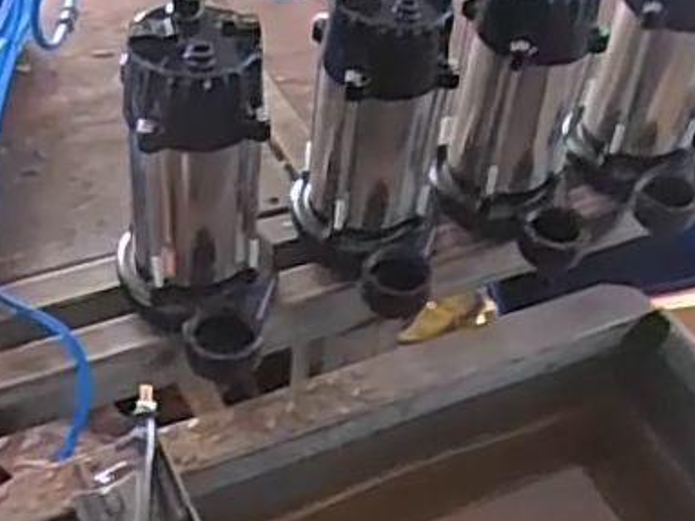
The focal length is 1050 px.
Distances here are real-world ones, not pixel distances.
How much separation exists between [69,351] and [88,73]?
1.280 ft

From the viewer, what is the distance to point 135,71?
0.656 m

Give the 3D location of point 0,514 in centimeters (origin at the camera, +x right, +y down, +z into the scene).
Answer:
(-22.0, 16.1, 66.8)

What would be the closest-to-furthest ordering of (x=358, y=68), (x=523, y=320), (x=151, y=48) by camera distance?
(x=151, y=48) → (x=358, y=68) → (x=523, y=320)

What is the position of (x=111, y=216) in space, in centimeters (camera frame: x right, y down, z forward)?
(-19.9, -3.7, 88.8)

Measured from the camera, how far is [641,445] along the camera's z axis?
3.215 ft

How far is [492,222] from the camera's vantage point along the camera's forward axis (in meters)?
0.902

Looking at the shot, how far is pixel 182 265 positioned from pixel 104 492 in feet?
0.671

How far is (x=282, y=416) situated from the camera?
753mm

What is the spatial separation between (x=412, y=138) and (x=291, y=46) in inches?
11.85

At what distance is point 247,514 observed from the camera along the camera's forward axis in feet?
2.522

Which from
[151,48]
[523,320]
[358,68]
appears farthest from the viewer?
[523,320]

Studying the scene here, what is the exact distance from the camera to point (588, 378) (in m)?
0.871

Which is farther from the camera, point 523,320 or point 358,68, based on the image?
point 523,320

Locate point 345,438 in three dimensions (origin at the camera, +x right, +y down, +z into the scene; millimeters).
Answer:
(-1, 130, 771)

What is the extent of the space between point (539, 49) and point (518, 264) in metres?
0.210

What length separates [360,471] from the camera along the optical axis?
0.810 metres

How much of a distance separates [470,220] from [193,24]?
1.058 feet

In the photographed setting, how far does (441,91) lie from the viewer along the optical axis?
0.762m

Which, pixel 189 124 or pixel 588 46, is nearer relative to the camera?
pixel 189 124

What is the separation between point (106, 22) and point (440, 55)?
459 mm

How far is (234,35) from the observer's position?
67.3cm

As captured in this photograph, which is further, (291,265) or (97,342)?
(291,265)
